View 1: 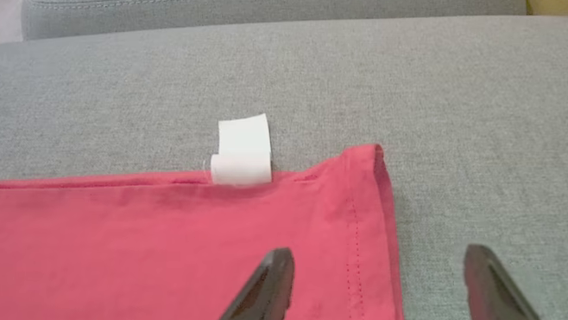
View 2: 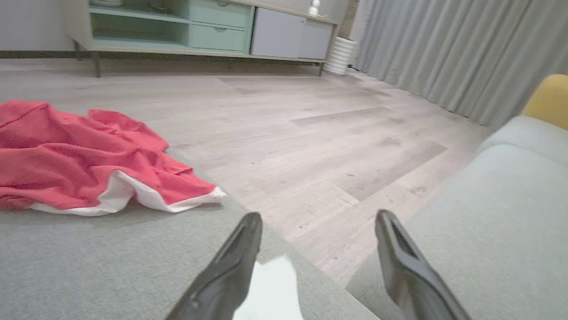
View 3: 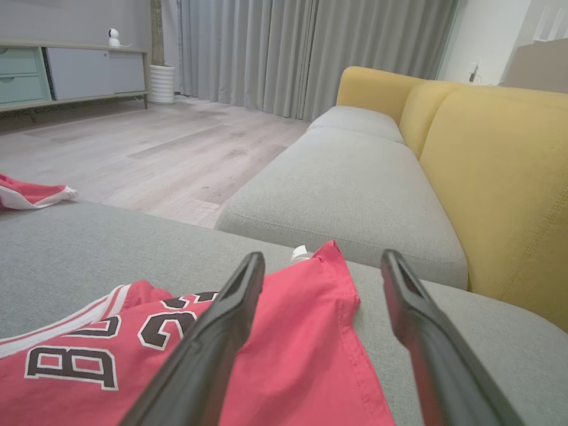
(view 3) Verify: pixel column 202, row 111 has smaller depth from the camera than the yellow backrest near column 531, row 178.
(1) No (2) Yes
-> 1
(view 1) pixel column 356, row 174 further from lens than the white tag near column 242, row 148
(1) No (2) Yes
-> 1
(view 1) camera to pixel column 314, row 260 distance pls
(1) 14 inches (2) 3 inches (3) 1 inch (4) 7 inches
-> 4
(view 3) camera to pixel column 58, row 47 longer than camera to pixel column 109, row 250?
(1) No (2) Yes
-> 2
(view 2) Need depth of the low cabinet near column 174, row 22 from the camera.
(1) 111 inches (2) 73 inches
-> 2
